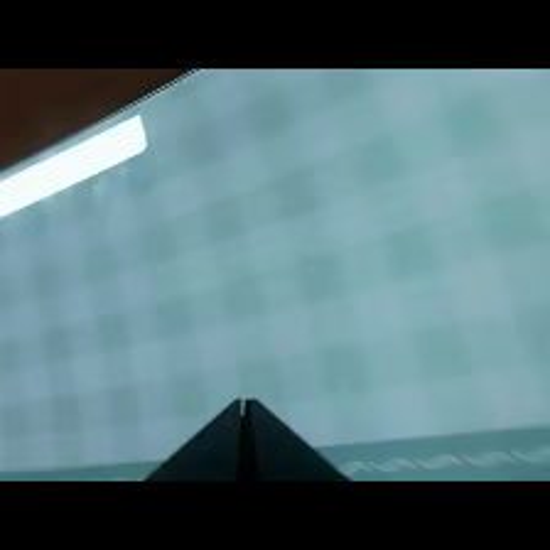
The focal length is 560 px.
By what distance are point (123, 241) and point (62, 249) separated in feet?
0.269

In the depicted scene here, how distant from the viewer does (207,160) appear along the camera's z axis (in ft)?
1.784

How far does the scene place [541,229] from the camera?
1.362ft

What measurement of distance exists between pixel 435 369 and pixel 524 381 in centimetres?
6.1

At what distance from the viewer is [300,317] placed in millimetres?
489

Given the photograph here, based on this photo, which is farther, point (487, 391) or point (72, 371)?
point (72, 371)

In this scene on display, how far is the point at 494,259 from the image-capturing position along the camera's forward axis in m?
0.427

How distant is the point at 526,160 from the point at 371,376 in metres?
0.202

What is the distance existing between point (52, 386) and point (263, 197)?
1.008ft

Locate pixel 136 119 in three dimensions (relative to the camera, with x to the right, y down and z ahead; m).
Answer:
(-0.107, -0.195, 0.587)

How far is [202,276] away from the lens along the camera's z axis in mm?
537

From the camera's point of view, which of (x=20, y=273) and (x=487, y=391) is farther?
(x=20, y=273)

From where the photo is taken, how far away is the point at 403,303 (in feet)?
1.490

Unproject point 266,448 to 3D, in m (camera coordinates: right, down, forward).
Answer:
(0.007, 0.038, 0.151)

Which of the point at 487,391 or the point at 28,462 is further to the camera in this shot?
the point at 28,462

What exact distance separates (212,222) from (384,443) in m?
0.252

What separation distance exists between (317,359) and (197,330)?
4.82 inches

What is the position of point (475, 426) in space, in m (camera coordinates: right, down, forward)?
(0.178, 0.091, 0.425)

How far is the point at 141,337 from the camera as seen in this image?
0.563 m

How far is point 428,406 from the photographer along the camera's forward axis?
440mm

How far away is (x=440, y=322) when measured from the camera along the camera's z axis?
1.445 ft
